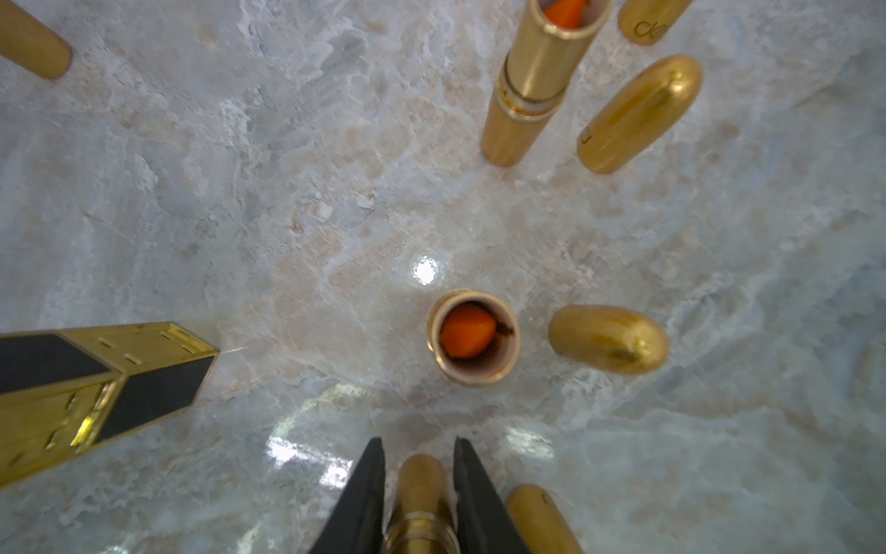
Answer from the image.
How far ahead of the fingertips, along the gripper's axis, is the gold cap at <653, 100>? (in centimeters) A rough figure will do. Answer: About 4cm.
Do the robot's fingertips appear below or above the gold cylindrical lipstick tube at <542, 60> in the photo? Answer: The robot's fingertips appear below the gold cylindrical lipstick tube at <542, 60> in the photo.
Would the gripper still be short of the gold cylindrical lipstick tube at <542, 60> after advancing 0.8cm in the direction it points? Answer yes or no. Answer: yes
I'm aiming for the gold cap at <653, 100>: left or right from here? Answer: Right.
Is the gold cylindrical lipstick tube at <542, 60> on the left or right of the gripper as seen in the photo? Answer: Right, I think.
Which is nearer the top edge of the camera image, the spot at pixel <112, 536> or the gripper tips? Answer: The gripper tips are closer to the top edge than the spot at pixel <112, 536>.
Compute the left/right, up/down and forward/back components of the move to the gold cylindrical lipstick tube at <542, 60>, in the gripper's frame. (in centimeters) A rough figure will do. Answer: Move 3cm right, 10cm up and 2cm forward.
